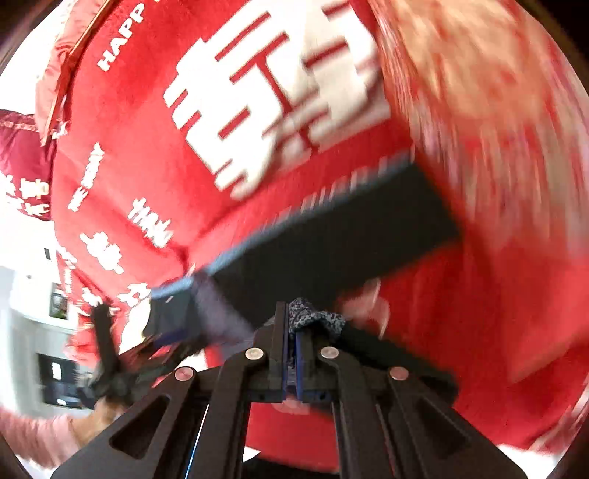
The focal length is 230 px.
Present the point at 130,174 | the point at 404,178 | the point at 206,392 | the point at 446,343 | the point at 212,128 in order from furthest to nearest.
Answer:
the point at 130,174 → the point at 212,128 → the point at 404,178 → the point at 446,343 → the point at 206,392

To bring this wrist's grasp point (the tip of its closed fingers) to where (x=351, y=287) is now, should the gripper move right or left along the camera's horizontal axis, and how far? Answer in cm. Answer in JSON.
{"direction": "right", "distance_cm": 6.7}

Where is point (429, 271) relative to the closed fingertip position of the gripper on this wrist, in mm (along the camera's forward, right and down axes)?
(60, 135, -16)

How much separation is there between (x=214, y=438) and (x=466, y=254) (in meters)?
0.23

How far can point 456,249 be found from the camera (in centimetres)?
17.5

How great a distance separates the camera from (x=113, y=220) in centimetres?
49.3

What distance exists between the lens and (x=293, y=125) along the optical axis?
305mm

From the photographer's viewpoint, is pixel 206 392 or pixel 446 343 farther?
pixel 446 343

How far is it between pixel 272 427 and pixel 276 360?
25.1 centimetres

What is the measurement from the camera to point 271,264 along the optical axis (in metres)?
0.34

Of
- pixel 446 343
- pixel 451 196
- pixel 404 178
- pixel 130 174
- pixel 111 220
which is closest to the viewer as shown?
pixel 446 343

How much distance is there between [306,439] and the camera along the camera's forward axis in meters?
0.20

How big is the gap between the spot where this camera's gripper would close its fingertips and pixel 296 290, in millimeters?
160

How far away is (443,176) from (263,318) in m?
0.29

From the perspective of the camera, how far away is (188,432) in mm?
46

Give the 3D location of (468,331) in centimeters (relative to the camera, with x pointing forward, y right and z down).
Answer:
(14.2, 15.7, 7.1)

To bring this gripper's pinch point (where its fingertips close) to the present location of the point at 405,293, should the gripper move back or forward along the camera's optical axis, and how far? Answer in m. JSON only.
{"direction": "forward", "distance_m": 0.070}

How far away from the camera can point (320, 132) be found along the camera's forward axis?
314 millimetres

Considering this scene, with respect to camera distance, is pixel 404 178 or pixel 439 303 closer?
pixel 439 303

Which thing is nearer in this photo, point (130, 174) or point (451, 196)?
point (451, 196)

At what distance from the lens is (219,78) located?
0.804 ft

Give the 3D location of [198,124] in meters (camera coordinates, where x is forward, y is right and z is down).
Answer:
(0.302, -0.145, -0.200)

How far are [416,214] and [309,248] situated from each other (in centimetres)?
14.4

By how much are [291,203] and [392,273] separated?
0.20 m

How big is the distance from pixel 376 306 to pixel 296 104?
28.1cm

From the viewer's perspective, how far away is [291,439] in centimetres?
21.1

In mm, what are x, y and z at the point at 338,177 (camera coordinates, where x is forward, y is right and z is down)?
(313, 73, -104)
